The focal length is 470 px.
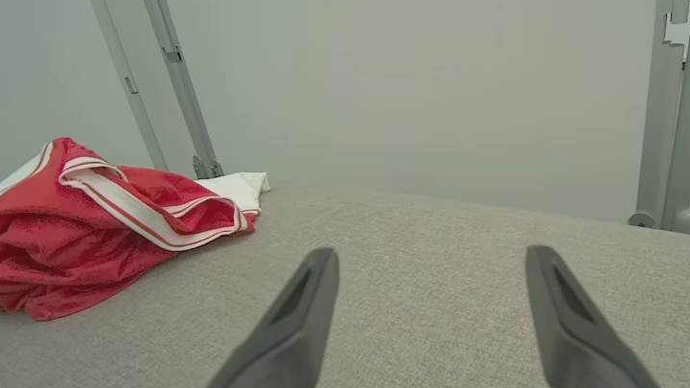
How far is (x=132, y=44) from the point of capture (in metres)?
1.098

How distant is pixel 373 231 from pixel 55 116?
822mm

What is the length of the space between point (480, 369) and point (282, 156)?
87.1 centimetres

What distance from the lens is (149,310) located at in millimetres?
381

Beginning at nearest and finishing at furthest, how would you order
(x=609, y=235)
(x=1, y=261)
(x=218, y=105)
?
1. (x=609, y=235)
2. (x=1, y=261)
3. (x=218, y=105)

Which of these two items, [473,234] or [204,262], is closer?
[473,234]

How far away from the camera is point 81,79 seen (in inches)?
40.06

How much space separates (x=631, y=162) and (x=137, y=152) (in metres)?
0.999

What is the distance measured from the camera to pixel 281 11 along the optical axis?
35.98 inches

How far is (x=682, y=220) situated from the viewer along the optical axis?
604 millimetres

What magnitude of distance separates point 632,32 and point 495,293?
1.490 ft

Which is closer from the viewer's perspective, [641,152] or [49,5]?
[641,152]

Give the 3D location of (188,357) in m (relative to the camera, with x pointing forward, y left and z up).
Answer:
(0.318, 0.101, -0.107)

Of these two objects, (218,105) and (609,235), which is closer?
(609,235)

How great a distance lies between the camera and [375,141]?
0.892m

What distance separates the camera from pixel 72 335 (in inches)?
14.78

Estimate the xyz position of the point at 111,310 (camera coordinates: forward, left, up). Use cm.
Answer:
(39.6, 18.2, -9.3)

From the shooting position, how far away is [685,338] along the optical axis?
0.236 meters

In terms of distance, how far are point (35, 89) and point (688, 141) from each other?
109.7 cm

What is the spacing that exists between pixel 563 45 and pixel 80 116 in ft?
3.002

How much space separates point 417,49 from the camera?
764 millimetres

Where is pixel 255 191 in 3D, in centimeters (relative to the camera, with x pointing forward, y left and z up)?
(57.6, 10.2, 0.2)

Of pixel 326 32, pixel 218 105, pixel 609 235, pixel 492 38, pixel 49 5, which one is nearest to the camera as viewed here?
pixel 609 235
